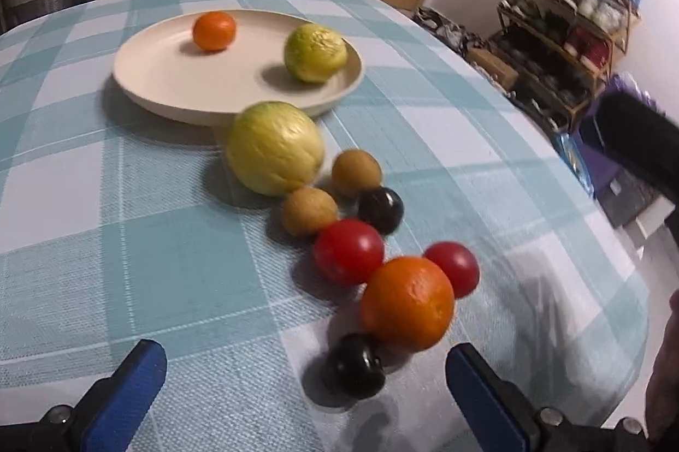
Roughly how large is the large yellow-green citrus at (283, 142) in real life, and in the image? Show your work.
True span ~ 5.4 cm
Edges: (230, 166), (317, 128)
Span in the image = sqrt((317 - 230)**2 + (166 - 128)**2) = 95 px
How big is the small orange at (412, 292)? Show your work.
True span ~ 4.1 cm
Edges: (392, 343), (426, 259)
Span in the image = sqrt((426 - 392)**2 + (343 - 259)**2) = 91 px
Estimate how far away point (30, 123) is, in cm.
21.2
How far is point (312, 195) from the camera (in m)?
0.180
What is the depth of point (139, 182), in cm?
19.7
